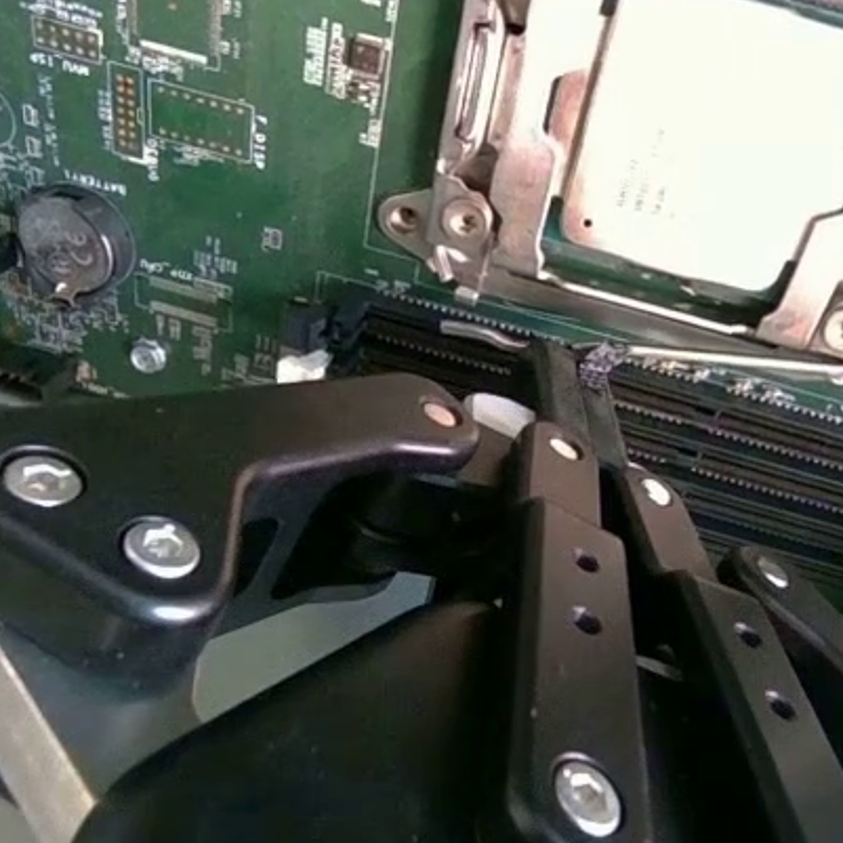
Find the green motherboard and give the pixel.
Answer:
(247, 131)
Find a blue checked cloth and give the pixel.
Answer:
Can't see any blue checked cloth.
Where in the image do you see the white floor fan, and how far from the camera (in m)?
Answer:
Not in this picture.
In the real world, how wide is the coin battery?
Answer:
0.023 m.
